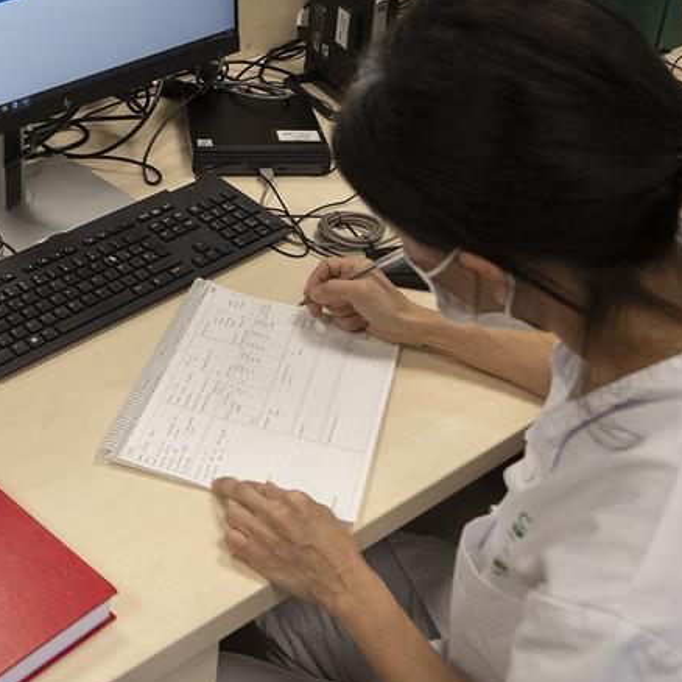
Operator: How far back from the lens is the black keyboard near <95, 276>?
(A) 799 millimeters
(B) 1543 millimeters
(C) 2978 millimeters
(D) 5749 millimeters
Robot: (B)
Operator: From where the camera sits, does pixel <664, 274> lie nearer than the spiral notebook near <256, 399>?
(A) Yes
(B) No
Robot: (A)
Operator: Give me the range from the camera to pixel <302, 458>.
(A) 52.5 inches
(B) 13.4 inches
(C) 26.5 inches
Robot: (A)
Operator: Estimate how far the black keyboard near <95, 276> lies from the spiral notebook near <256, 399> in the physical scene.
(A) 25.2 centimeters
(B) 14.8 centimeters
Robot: (A)
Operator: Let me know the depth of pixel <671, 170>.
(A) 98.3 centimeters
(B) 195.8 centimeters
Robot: (A)
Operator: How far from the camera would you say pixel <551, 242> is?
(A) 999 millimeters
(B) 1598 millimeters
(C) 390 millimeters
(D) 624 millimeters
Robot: (A)
